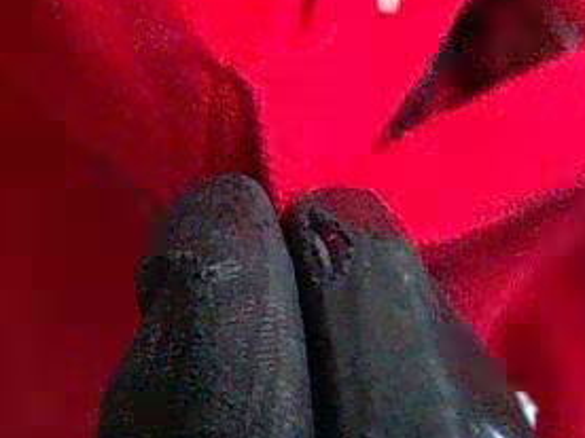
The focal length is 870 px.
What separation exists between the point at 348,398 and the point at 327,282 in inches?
0.48

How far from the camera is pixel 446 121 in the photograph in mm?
121

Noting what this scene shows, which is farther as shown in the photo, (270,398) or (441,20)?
(441,20)

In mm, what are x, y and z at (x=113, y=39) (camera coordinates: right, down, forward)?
(-22, -23, 107)

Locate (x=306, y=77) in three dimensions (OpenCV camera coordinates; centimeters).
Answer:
(0.2, -1.7, 10.4)

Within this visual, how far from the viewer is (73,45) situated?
112 millimetres

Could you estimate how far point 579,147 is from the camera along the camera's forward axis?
0.122 metres

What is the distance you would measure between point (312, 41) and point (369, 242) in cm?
3.9

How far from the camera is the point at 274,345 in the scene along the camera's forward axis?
0.065m

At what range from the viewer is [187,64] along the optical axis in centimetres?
10.1

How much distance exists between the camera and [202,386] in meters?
0.062

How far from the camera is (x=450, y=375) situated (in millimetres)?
66

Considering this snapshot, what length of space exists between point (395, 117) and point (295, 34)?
2.2cm

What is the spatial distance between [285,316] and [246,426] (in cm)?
1.1

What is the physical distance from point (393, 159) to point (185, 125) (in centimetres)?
2.9

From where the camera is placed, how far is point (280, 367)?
0.064 m

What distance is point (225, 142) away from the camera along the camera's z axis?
0.330 feet

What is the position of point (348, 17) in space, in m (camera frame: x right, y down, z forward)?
(0.007, -0.027, 0.115)

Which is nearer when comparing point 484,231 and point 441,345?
point 441,345

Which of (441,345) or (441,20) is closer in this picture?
(441,345)

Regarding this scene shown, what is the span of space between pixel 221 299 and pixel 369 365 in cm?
1.2
